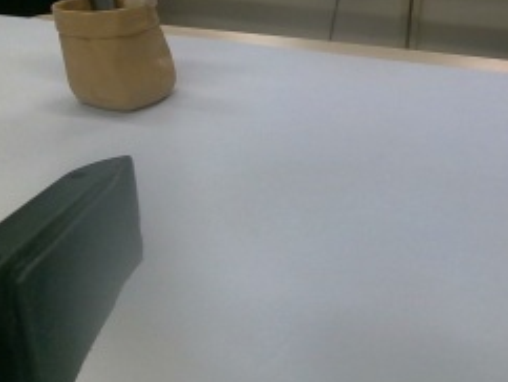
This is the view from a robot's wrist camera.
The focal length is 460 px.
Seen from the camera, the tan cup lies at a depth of 337 millimetres.
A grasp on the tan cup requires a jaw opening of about 75 millimetres.
